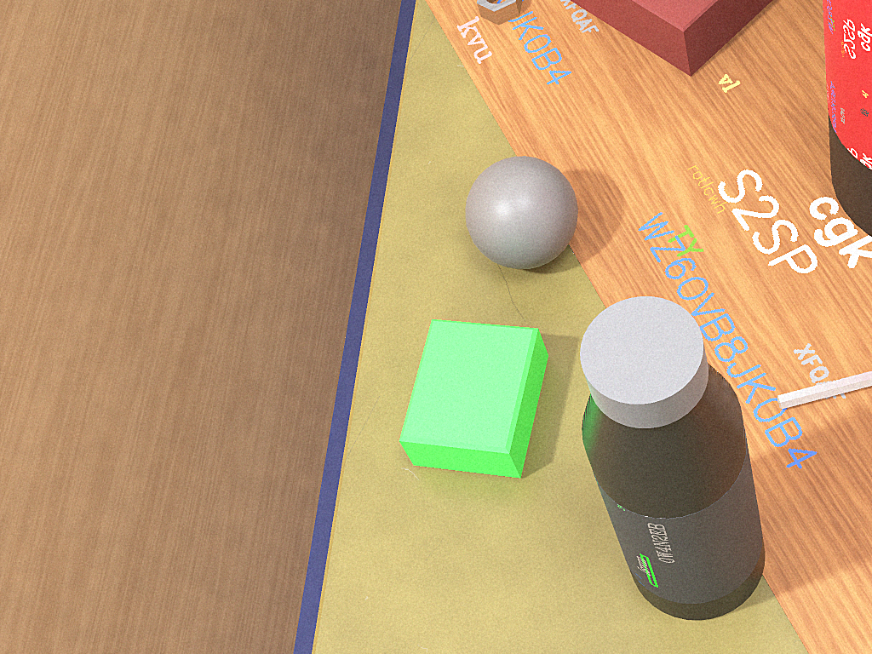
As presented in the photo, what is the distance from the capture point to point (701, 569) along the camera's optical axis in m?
0.441

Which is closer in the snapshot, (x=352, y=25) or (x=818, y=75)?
(x=818, y=75)

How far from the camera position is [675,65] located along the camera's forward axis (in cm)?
58.4

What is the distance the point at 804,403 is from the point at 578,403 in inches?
2.95

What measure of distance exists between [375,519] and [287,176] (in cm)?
91.6

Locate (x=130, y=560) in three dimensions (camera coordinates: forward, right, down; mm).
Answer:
(1094, -216, 166)

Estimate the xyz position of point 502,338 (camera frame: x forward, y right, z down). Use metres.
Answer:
(0.520, 0.023, 0.004)

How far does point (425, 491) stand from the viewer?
1.714 ft

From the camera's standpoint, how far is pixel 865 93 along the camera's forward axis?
465mm

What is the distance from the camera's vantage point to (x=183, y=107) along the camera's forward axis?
1194mm

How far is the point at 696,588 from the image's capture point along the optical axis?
1.485 feet

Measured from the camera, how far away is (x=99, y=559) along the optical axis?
104.9 cm

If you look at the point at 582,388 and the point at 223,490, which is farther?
the point at 223,490

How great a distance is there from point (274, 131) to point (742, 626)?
975mm

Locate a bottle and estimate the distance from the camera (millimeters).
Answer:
(671, 459), 389 millimeters

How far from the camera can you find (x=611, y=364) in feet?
1.229

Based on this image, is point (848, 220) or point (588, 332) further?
point (848, 220)

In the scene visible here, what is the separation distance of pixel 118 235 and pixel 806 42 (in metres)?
0.626
